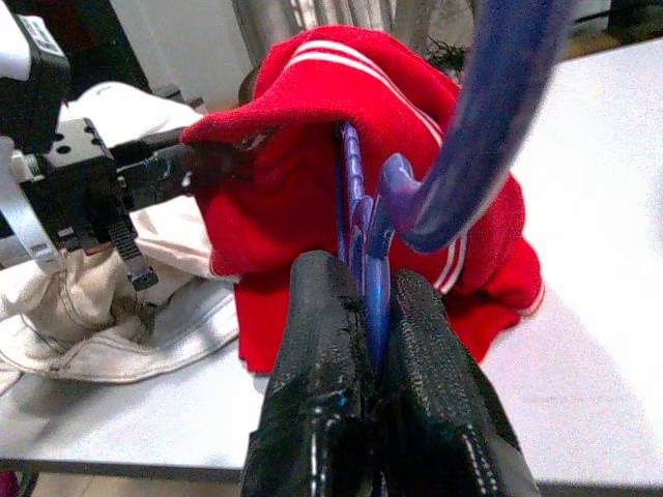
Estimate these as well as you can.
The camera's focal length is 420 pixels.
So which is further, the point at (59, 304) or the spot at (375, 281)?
point at (59, 304)
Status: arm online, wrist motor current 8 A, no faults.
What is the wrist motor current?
8 A
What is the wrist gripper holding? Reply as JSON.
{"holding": "purple hanger"}
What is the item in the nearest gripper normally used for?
Hanging up clothes
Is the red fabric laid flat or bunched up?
The red fabric is bunched up.
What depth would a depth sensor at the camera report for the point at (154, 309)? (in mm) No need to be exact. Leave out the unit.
324
